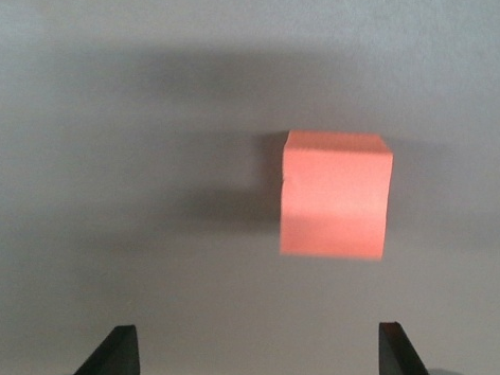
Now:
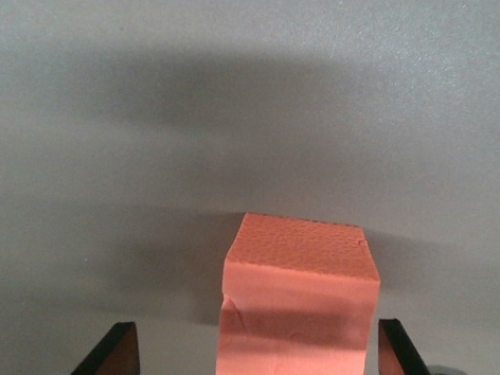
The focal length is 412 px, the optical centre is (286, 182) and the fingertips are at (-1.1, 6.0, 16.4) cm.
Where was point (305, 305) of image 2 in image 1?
[343, 175]
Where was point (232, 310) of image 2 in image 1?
[290, 183]
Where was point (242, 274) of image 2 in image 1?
[296, 157]
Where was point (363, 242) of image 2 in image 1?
[381, 141]
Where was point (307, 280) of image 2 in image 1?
[342, 157]
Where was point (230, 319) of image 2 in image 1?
[289, 189]
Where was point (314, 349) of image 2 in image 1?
[352, 205]
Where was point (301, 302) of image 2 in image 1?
[338, 173]
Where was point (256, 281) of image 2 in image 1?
[306, 161]
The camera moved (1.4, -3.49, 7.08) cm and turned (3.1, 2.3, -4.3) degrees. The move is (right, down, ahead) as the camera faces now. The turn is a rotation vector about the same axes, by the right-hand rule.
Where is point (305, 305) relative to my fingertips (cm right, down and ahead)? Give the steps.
In image 1: (343, 175)
Lens distortion: small
Corrected for the turn = (343, 175) rotated by (-3.1, -2.3, 4.3) degrees = (326, 201)
Parallax in y = 201 - 305 = -104 px
Pixels from centre = 201 - 182 = 19 px
Depth = (focal length * move down - pixels from centre * move ahead) / parallax = (412 * (-3.49) - 19 * 7.08) / (-104) = (-1437.88 - 134.52) / (-104) = -1572.4 / (-104) = 15.1 cm
Right of the camera = (x - centre x) * depth / focal length = (305 - 286) * 15.1 / 412 = 0.7 cm
Down from the camera = (y - centre y) * depth / focal length = (305 - 182) * 15.1 / 412 = 4.5 cm
Offset = (right, down, depth) - fingertips = (0.7, 4.5, 15.1) - (-1.1, 6.0, 16.4) = (1.8, -1.5, -1.3) cm
Between the fingers? maybe
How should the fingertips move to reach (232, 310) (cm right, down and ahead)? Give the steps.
In image 1: (290, 183)
Lens distortion: small
Corrected for the turn = (290, 183) rotated by (-3.1, -2.3, 4.3) degrees = (273, 205)
Parallax in y = 205 - 310 = -105 px
Pixels from centre = 205 - 182 = 23 px
Depth = (focal length * move down - pixels from centre * move ahead) / parallax = (412 * (-3.49) - 23 * 7.08) / (-105) = (-1437.88 - 162.84) / (-105) = -1600.72 / (-105) = 15.2 cm
Right of the camera = (x - centre x) * depth / focal length = (232 - 286) * 15.2 / 412 = -2.0 cm
Down from the camera = (y - centre y) * depth / focal length = (310 - 182) * 15.2 / 412 = 4.7 cm
Offset = (right, down, depth) - fingertips = (-2.0, 4.7, 15.2) - (-1.1, 6.0, 16.4) = (-0.9, -1.3, -1.2) cm
Between the fingers? maybe
